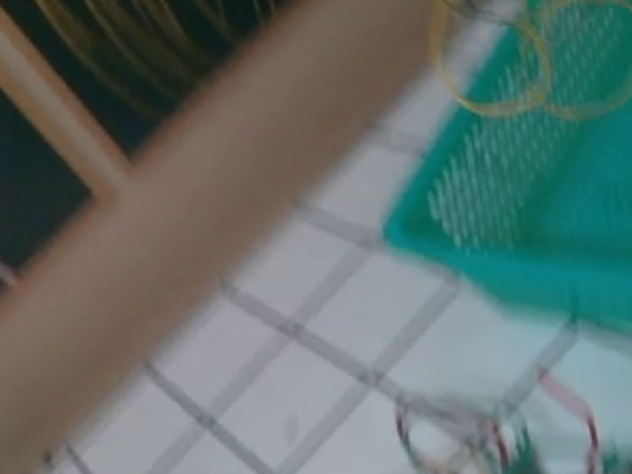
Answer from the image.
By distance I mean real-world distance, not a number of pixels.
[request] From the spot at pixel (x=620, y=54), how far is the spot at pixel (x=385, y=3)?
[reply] 273 mm
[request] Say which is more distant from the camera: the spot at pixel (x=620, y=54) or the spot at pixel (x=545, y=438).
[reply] the spot at pixel (x=620, y=54)
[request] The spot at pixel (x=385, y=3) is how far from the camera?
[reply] 897 mm
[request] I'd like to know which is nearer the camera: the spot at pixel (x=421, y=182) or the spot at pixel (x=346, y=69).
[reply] the spot at pixel (x=421, y=182)
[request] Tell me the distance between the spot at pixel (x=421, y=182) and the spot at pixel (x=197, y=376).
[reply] 263 mm
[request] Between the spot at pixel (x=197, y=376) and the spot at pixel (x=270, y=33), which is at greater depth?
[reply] the spot at pixel (x=270, y=33)
